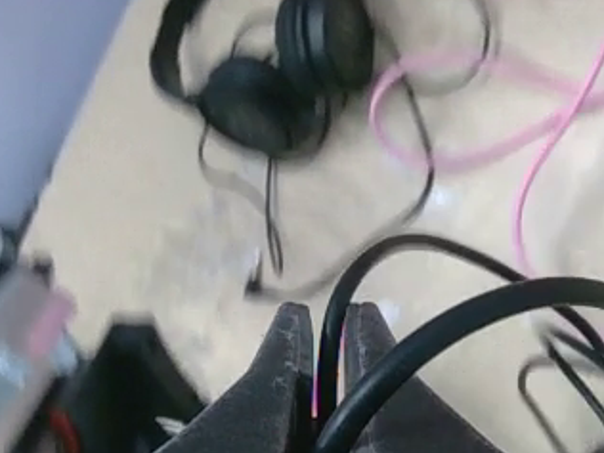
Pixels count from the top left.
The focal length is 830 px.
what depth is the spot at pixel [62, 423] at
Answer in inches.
The camera is 12 inches from the spot at pixel [62, 423].

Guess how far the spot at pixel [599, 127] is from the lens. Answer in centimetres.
40 centimetres, roughly.

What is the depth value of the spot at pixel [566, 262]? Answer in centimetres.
Around 41 centimetres.

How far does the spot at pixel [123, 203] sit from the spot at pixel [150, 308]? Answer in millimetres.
Just about 86 millimetres.

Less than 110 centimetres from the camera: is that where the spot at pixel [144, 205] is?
Yes

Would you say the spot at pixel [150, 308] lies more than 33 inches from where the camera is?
No

